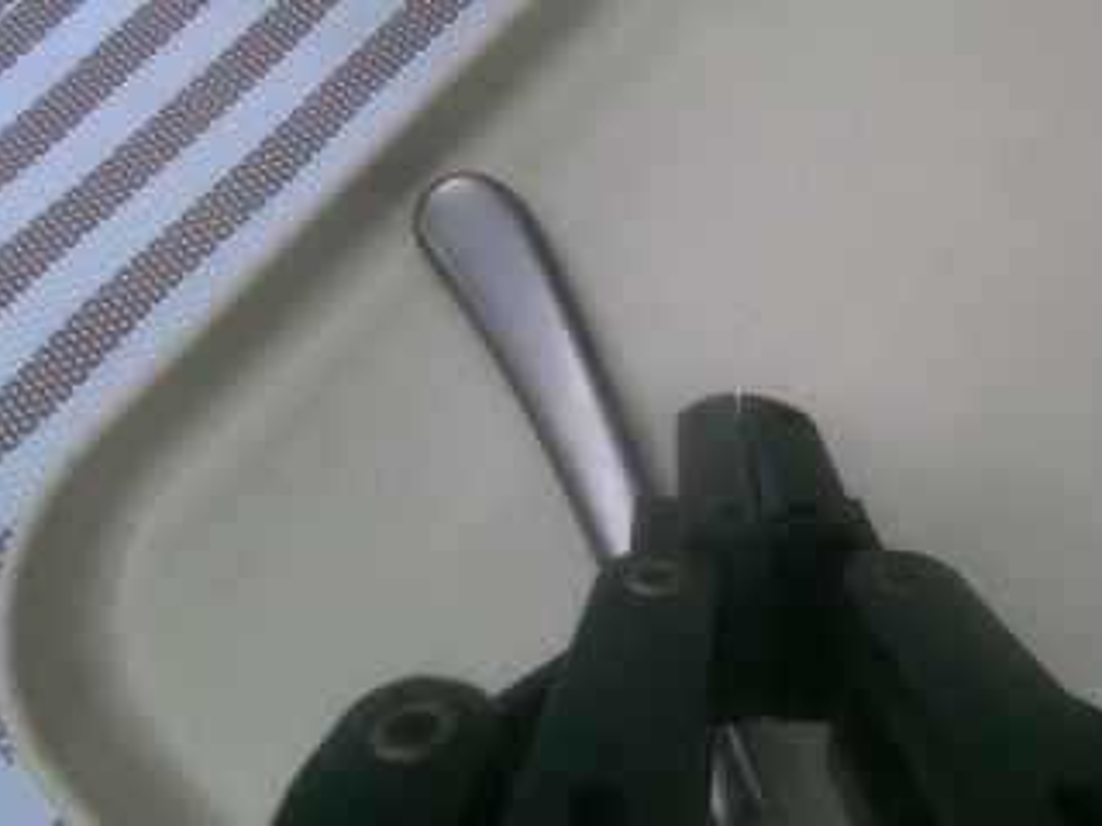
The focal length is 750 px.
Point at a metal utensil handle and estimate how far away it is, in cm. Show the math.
Position in the image: (528, 356)
Opposite edges: (508, 381), (586, 337)
Size in pixels = √((586 - 508)² + (381 - 337)²) = 90 px
Real size ≈ 1.4 cm
Distance from the camera = focal length × real size / size in pixels = 750 × 1.4 / 90 = 11.7 cm
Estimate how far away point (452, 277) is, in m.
0.12
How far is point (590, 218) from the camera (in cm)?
12.5
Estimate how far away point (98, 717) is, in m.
0.11
